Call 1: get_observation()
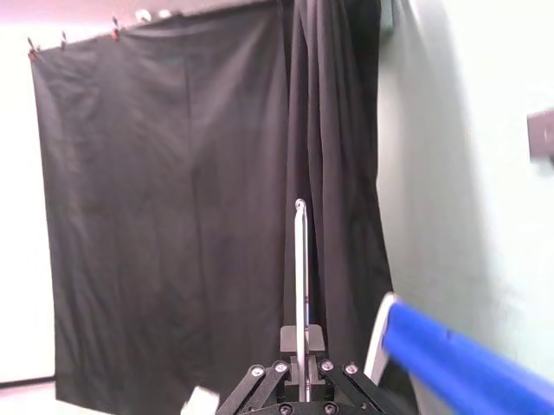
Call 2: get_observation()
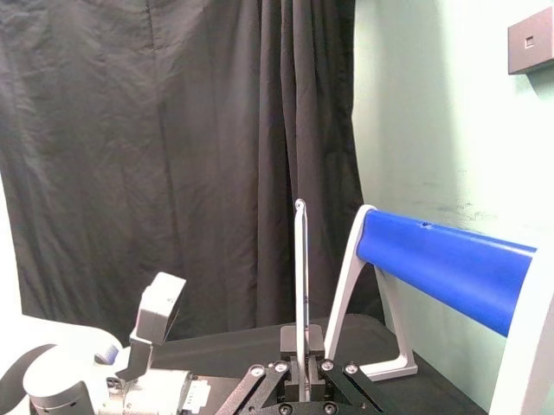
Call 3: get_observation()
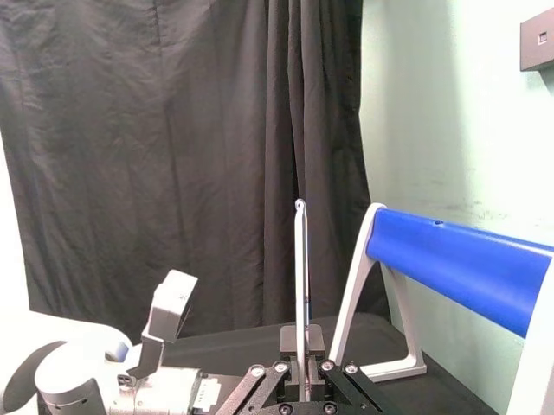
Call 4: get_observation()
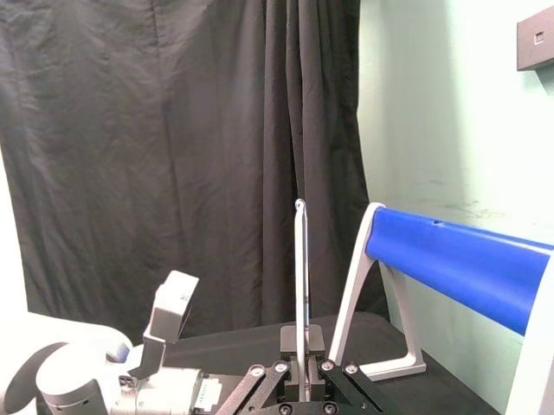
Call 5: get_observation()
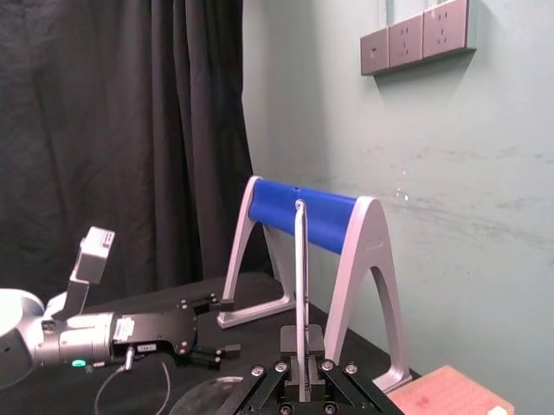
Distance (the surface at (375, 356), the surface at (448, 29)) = 2 feet
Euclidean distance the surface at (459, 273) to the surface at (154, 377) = 2 feet
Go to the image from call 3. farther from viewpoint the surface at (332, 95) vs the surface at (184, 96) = the surface at (184, 96)
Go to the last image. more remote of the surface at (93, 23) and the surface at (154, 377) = the surface at (93, 23)
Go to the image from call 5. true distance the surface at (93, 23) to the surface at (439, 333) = 4 feet
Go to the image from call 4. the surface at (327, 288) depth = 3 feet
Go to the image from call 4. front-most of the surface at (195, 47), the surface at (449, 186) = the surface at (449, 186)
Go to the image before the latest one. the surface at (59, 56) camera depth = 4 feet
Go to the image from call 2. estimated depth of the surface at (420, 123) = 3 feet
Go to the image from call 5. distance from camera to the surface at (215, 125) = 3 feet
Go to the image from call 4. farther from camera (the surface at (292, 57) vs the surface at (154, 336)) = the surface at (292, 57)
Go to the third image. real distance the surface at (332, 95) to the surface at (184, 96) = 2 feet
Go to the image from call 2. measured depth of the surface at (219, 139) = 4 feet
